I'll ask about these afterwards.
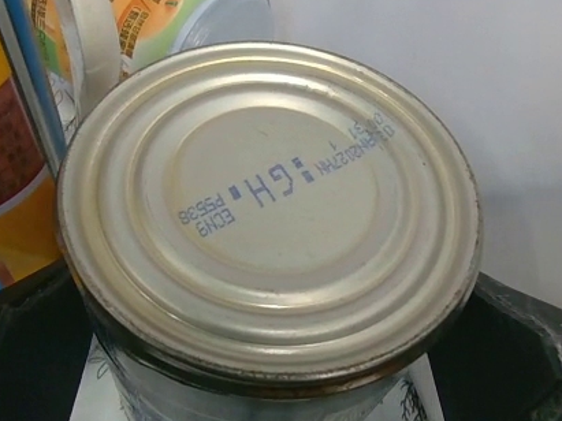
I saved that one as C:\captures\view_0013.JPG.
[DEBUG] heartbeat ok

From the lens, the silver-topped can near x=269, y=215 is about 98 millimeters away.
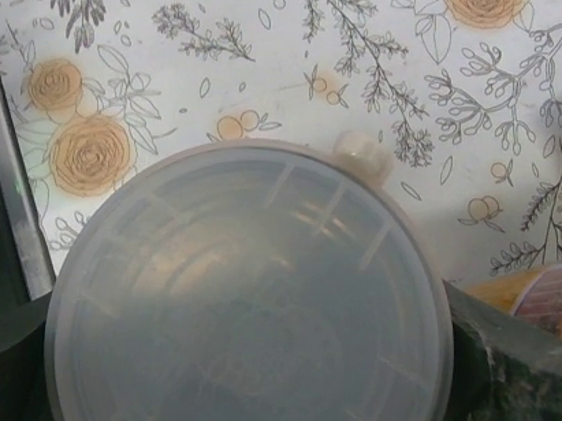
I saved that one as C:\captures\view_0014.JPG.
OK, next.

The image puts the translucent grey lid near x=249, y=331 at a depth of 83 millimeters.
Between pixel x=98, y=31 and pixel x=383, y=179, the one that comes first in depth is pixel x=383, y=179.
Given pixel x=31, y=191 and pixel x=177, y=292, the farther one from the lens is pixel x=31, y=191.
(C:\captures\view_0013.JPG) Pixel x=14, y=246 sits 123 millimeters from the camera.
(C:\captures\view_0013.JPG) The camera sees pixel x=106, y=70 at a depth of 123 millimeters.
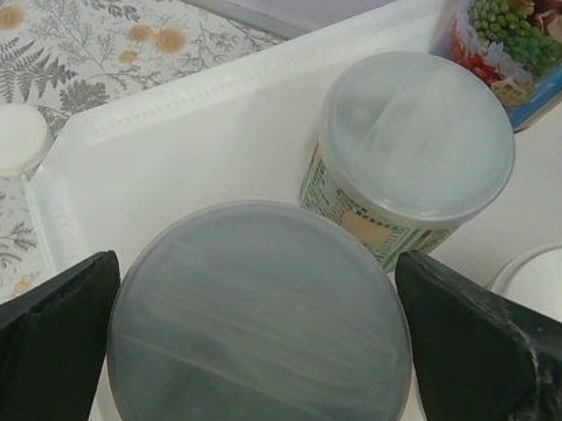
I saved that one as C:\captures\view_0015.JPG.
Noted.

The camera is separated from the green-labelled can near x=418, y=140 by 180 millimeters.
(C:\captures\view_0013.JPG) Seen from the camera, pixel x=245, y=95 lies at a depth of 114 millimeters.
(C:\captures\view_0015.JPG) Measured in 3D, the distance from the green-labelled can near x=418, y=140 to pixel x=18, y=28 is 644 millimeters.
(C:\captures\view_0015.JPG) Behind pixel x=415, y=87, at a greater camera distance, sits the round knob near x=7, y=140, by 46 millimeters.
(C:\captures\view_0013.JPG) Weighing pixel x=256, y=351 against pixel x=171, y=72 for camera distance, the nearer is pixel x=256, y=351.
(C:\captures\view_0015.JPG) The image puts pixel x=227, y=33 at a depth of 666 millimeters.
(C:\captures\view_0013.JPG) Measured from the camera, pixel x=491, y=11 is 121 millimeters away.
